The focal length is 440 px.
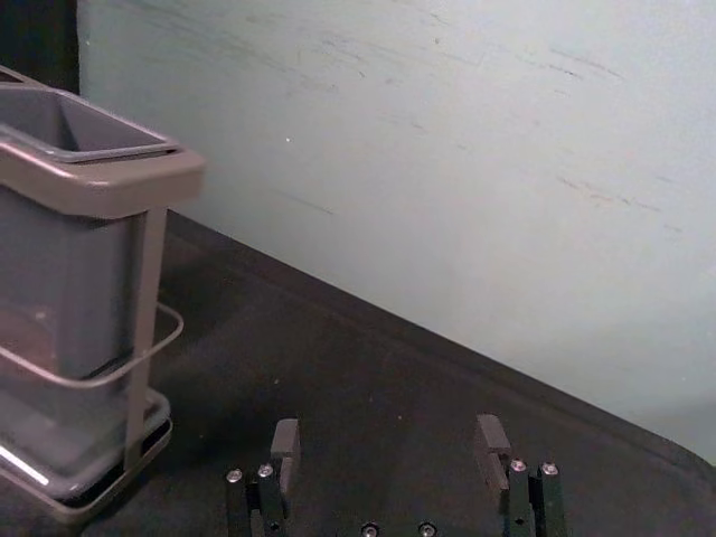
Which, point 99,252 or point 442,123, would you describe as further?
point 442,123

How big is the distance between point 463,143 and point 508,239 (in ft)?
0.529

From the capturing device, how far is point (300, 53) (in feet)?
2.181

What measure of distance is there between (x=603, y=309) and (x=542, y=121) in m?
0.299

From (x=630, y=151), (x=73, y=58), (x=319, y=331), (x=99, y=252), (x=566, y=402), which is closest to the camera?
(x=99, y=252)

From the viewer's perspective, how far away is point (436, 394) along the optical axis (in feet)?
1.150

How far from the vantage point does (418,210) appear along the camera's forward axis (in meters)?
0.699

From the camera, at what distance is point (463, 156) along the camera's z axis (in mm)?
648

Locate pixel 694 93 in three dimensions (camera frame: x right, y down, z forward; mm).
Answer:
(415, -217, 538)

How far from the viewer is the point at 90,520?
19.9cm

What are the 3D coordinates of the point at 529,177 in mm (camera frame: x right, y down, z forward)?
(248, -133, 631)

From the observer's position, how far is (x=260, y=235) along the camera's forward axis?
31.64 inches

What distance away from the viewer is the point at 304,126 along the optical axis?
2.310 ft

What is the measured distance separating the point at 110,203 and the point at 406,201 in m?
0.599

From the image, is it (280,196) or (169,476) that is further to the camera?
(280,196)

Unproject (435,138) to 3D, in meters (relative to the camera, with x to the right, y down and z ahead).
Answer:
(0.116, -0.194, 0.651)

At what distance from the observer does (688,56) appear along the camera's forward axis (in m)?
0.527

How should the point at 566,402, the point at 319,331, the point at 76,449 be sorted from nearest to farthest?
1. the point at 76,449
2. the point at 319,331
3. the point at 566,402

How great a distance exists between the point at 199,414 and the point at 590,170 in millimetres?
582

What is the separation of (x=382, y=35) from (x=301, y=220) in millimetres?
317

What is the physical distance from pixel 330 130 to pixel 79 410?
1.937ft

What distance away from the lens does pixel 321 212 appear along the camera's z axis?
75.0cm

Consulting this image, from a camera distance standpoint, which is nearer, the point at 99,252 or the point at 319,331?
the point at 99,252
